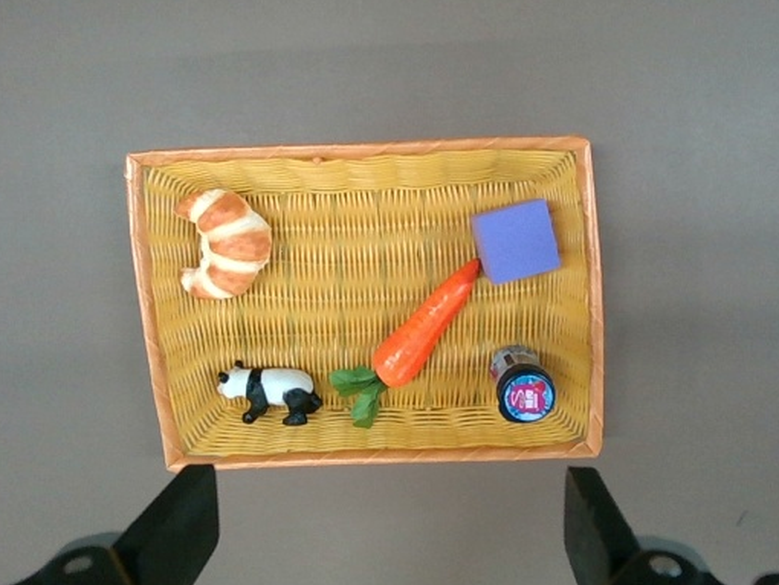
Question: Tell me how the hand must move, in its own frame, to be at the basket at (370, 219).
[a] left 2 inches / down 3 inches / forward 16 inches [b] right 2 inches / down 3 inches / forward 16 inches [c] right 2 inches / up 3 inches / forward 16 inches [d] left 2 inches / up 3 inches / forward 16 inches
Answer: d

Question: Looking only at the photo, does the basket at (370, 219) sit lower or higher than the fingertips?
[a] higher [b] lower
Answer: a

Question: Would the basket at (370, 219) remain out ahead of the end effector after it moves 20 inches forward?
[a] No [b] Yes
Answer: a

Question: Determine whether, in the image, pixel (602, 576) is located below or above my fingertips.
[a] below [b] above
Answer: a

